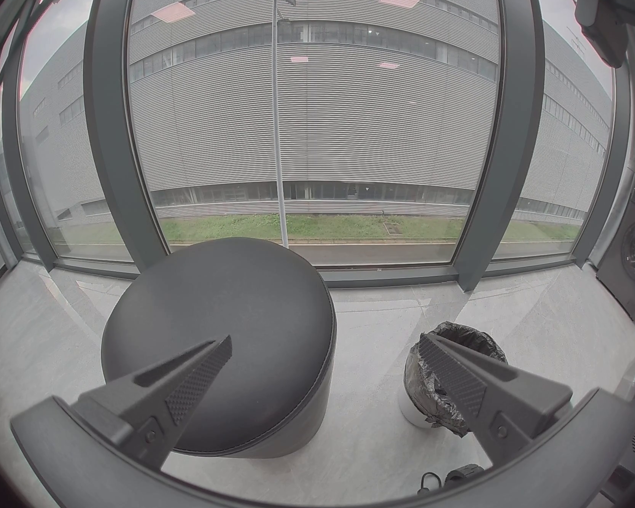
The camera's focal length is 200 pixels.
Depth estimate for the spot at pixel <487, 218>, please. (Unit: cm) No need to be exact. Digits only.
61
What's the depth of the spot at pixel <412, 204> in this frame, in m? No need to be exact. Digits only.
0.70
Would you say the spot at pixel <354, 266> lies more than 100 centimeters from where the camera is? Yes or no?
no
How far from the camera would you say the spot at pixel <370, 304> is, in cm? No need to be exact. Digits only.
76
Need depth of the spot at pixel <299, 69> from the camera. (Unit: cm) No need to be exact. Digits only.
43
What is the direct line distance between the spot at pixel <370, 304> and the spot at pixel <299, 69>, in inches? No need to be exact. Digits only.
33
